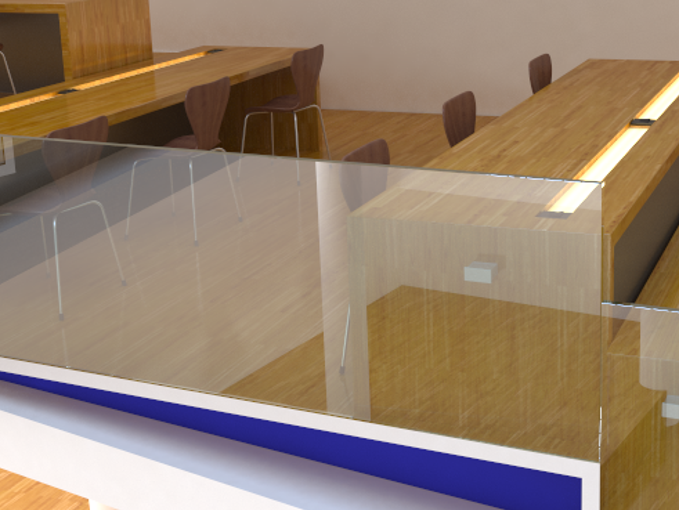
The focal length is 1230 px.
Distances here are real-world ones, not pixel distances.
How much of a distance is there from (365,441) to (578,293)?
1.04 metres

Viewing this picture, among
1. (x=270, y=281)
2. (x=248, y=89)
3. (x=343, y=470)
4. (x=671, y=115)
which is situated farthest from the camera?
(x=248, y=89)

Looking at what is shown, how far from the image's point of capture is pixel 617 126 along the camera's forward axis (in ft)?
15.0

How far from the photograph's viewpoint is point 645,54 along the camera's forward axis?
7550mm

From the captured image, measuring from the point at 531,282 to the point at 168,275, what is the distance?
1.18 m

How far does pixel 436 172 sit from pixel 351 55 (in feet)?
17.1

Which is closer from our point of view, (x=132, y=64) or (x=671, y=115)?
(x=671, y=115)

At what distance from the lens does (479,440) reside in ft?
11.3

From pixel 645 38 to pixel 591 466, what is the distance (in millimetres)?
4796

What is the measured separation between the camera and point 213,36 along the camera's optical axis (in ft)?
28.7

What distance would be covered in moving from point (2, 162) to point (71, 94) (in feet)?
5.99

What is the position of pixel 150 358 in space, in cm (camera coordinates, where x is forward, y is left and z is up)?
(394, 60, -32)

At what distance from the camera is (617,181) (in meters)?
3.76

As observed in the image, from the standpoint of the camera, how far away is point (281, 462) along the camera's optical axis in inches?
158

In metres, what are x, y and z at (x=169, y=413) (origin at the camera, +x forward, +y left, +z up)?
(4.21, 0.57, -0.53)

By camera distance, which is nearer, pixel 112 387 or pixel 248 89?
pixel 112 387

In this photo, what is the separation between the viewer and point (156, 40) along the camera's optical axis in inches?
352

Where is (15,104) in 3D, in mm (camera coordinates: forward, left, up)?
(5623, 1466, 687)

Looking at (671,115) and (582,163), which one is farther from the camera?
(671,115)

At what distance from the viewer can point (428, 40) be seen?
319 inches

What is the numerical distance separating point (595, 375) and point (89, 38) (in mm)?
3970

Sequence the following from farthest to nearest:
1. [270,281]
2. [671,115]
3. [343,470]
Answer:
[671,115], [343,470], [270,281]

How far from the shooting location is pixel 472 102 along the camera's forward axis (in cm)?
494
